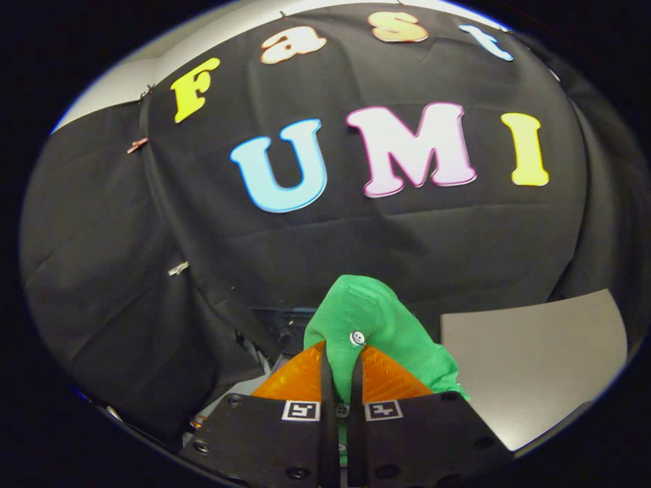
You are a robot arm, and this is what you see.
### Check if the spot at pixel x=530, y=242 is closer to camera than the spot at pixel x=453, y=303. Return a boolean.
True

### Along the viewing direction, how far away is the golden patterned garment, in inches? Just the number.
Not found

### Estimate how far from the lens the green garment is. Report lengths in inches. Just the number.
5.2

